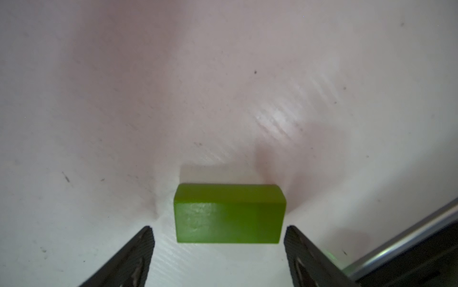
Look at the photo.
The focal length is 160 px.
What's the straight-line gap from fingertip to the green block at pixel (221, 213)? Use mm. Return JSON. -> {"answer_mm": 17}
